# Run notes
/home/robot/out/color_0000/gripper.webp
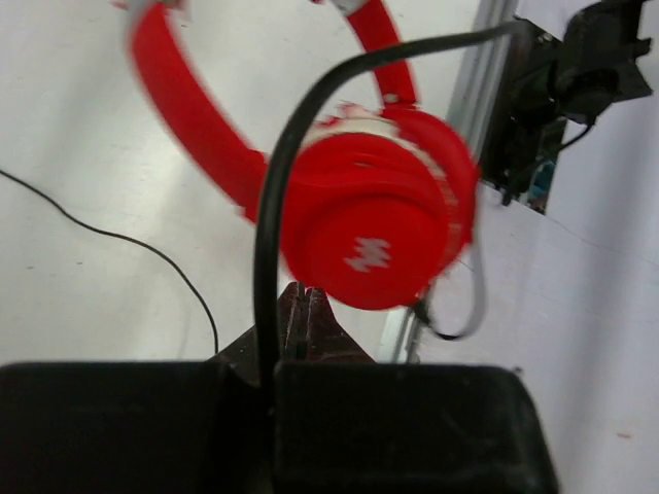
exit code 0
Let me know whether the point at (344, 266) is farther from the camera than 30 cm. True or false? False.
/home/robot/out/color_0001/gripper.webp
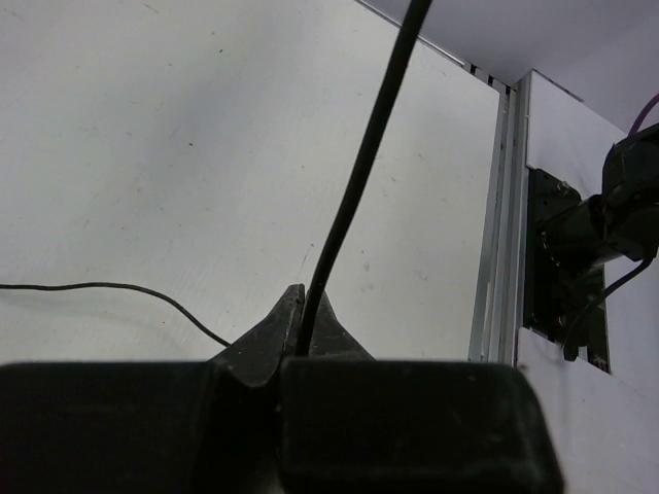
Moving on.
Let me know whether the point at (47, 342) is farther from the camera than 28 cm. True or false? False.
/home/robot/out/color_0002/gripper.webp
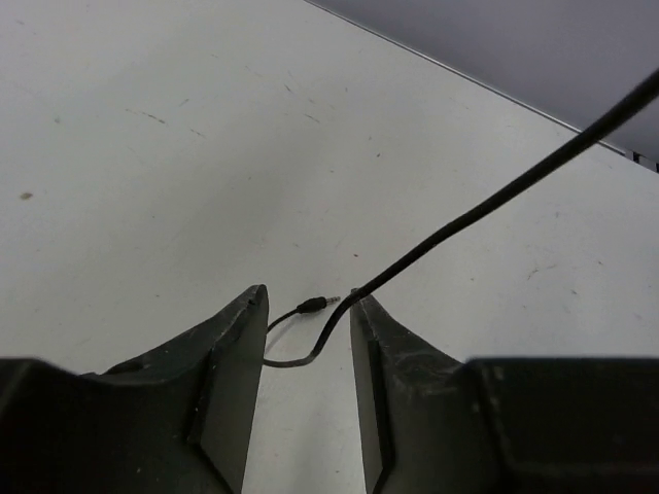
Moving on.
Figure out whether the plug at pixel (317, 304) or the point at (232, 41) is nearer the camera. The plug at pixel (317, 304).
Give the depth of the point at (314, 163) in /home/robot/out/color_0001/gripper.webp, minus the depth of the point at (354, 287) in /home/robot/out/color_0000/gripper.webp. 18.5 cm.
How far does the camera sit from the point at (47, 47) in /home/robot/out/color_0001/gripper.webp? 30.2 cm.
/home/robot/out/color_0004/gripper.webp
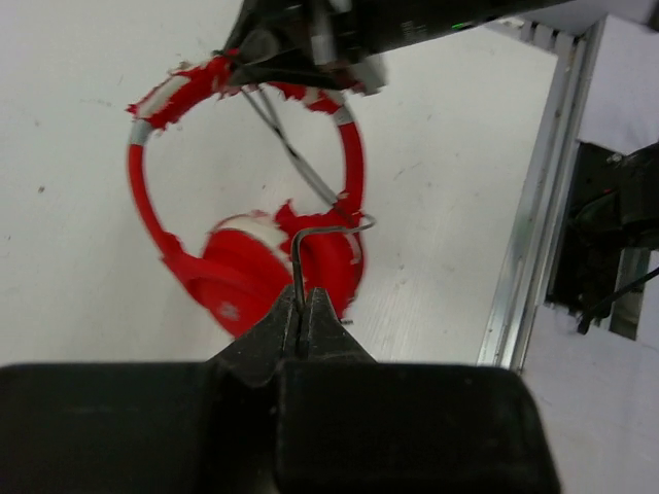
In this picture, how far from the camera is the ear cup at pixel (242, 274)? 23.3 cm.
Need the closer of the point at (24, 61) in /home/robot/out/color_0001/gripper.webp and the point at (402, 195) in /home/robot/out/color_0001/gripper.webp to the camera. The point at (24, 61) in /home/robot/out/color_0001/gripper.webp.
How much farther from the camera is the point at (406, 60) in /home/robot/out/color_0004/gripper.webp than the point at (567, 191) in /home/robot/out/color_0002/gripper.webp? 8.7 cm.
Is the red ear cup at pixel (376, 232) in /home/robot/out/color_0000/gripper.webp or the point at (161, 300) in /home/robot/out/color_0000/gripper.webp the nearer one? The red ear cup at pixel (376, 232) in /home/robot/out/color_0000/gripper.webp.
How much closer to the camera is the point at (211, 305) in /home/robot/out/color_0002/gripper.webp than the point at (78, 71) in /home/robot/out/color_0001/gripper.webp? 5.5 cm.
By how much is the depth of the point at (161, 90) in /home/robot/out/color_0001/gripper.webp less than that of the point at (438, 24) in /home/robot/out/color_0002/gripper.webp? 18.9 cm.
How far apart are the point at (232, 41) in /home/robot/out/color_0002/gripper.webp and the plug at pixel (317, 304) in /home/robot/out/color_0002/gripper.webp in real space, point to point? 29.5 cm.
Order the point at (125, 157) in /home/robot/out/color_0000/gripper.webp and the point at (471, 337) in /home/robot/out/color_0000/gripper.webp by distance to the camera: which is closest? The point at (125, 157) in /home/robot/out/color_0000/gripper.webp.
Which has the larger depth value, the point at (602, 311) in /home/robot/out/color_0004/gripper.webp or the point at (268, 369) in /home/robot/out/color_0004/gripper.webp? The point at (602, 311) in /home/robot/out/color_0004/gripper.webp.
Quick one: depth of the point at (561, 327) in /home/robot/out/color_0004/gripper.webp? 43.3 cm.
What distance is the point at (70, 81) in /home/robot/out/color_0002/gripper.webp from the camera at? 32.4 cm.
